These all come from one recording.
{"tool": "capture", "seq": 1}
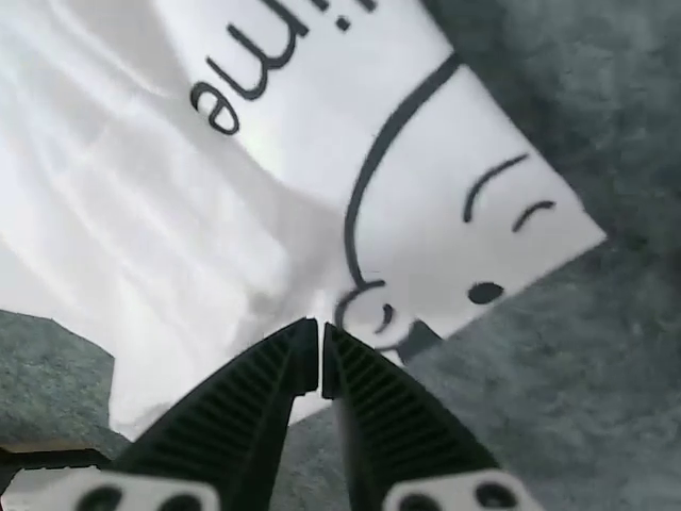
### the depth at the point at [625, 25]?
11.4cm

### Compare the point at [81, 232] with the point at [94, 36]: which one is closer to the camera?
the point at [94, 36]

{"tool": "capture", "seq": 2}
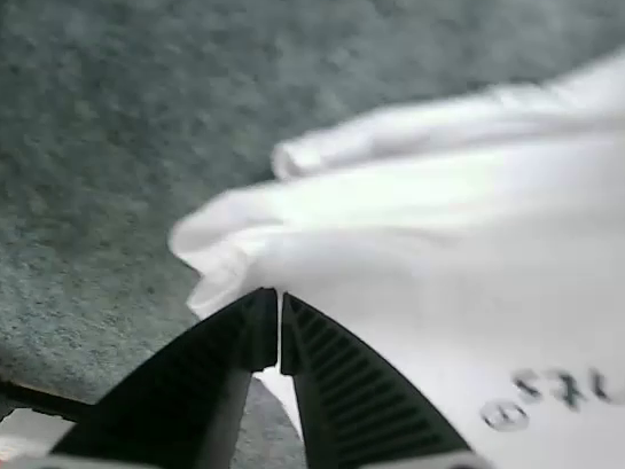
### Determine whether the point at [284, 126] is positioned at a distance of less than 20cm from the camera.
yes

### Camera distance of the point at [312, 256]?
13.7cm

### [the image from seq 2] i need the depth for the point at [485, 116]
10.8cm

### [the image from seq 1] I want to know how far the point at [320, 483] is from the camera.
23.0cm

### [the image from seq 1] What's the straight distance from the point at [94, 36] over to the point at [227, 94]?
3.8cm

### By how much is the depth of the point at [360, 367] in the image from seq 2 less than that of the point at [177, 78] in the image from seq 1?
2.6cm

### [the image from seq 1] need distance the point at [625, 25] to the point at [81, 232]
17.3cm

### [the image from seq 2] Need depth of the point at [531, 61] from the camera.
10.5cm

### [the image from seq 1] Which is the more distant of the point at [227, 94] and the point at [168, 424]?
the point at [227, 94]

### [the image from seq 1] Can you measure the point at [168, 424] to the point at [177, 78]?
9.0cm

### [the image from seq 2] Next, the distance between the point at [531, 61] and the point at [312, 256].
6.8cm

